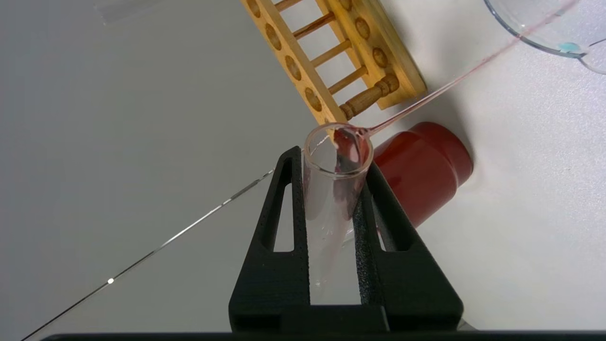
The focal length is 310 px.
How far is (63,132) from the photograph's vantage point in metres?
0.387

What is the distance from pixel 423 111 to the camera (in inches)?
10.99

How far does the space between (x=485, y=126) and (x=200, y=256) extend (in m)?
0.376

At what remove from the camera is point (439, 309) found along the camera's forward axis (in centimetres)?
6.5

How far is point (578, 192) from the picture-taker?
0.196m

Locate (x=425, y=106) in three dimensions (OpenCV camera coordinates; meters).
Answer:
(0.114, -0.056, 0.274)

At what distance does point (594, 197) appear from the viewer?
0.621 feet

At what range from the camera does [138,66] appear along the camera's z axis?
404 millimetres

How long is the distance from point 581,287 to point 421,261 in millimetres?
266

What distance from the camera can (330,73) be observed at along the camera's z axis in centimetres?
39.7

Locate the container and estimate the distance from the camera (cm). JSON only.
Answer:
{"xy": [530, 32], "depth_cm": 12.8}

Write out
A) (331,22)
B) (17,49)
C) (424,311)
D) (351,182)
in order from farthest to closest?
(17,49) > (331,22) > (351,182) > (424,311)

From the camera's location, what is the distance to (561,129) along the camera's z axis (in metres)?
0.181

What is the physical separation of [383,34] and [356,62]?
0.180ft

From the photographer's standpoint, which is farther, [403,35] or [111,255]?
[111,255]

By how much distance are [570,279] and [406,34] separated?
0.241 m

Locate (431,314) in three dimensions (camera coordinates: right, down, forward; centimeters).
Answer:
(2.8, 3.1, 6.4)

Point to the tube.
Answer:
(332, 198)

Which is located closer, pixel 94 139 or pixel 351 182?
pixel 351 182
